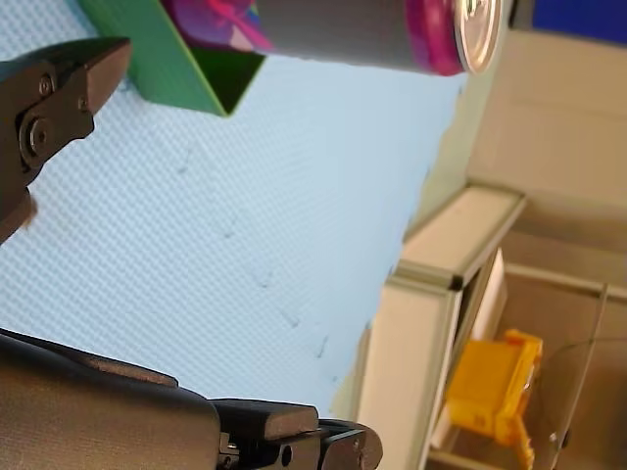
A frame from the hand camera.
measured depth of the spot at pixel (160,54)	30cm
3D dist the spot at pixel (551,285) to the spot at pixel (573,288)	9cm
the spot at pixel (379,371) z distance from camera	188cm
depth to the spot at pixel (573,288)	216cm
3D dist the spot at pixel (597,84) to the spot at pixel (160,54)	237cm
